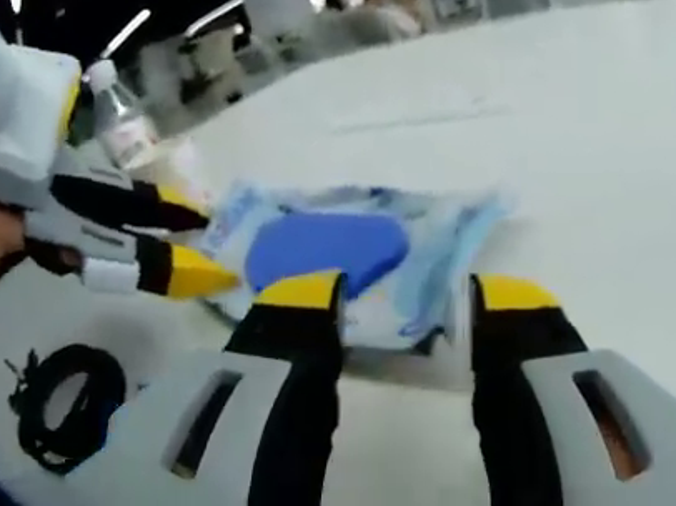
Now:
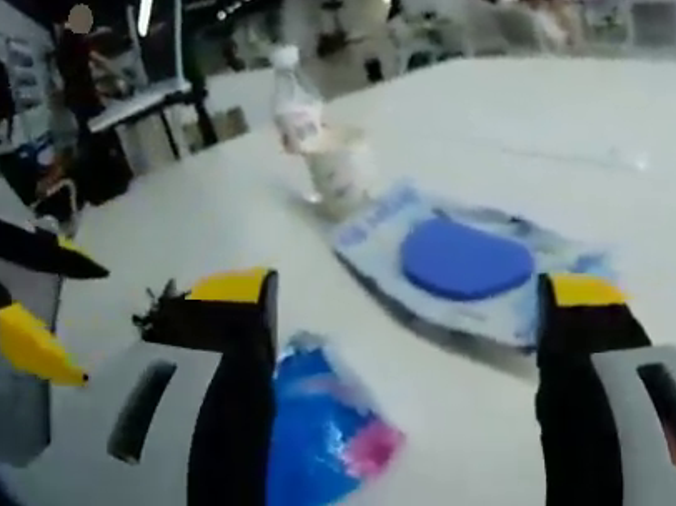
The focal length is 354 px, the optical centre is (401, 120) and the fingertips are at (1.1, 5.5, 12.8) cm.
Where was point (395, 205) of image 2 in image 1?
[236, 213]
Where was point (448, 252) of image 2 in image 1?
[301, 250]
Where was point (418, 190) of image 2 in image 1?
[260, 189]
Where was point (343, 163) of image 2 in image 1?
[169, 175]
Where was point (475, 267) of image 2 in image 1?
[335, 258]
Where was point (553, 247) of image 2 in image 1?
[423, 208]
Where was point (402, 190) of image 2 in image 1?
[242, 194]
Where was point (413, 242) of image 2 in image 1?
[259, 249]
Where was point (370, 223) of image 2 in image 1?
[214, 242]
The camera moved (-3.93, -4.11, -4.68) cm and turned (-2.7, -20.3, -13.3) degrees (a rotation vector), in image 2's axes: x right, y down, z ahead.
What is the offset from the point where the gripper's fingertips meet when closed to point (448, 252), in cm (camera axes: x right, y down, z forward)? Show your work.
In image 1: (301, 250)
Lens distortion: too large to triangulate
Depth by eye ≈ 25.3 cm
Right of the camera ≈ 3.6 cm
Down from the camera ≈ 10.0 cm
Offset = (right, down, depth) - fingertips = (3.6, 10.0, 25.3) - (1.1, 5.5, 12.8) = (2.5, 4.5, 12.5) cm
If I closed now, would that point be between the fingertips? no
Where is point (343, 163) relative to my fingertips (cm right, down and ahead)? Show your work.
In image 1: (169, 175)
Lens distortion: large, but it mostly cancels out here
Corrected for the turn = (169, 175) rotated by (2.7, 20.3, 13.3) degrees = (316, 118)
Shift in y = 118 - 163 = -45 px
Pixels from centre = 118 - 120 = -2 px
Depth = (focal length * move down - pixels from centre * move ahead) / shift = (354 * (-4.11) - (-2) * (-4.68)) / (-45) = (-1454.94 - 9.36) / (-45) = -1464.3 / (-45) = 32.5 cm
Right of the camera ≈ -5.4 cm
Down from the camera ≈ 4.1 cm
Offset = (right, down, depth) - fingertips = (-5.4, 4.1, 32.5) - (1.1, 5.5, 12.8) = (-6.5, -1.4, 19.7) cm
If I closed now, would that point be between the fingertips? no
